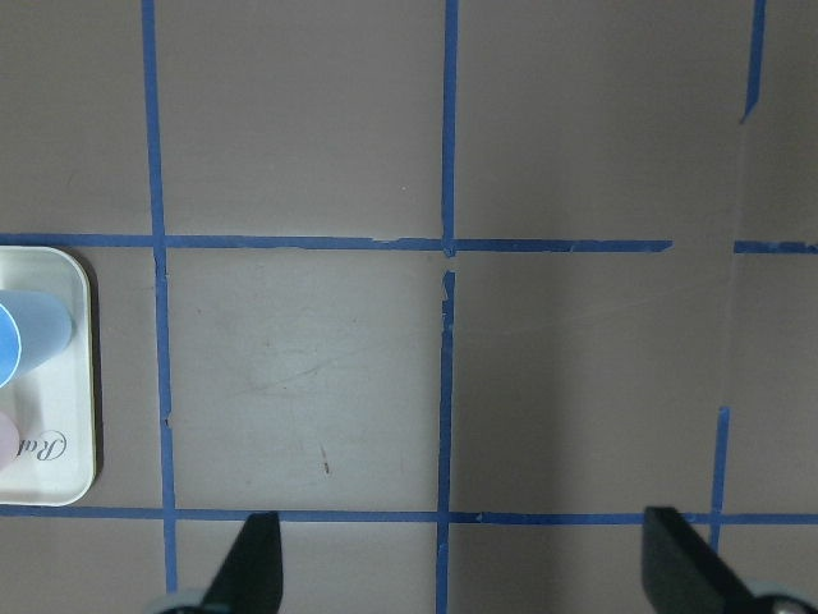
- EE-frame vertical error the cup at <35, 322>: 0.6 inches up
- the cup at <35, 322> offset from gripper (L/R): 11.6 inches left
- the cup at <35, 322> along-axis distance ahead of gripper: 11.0 inches
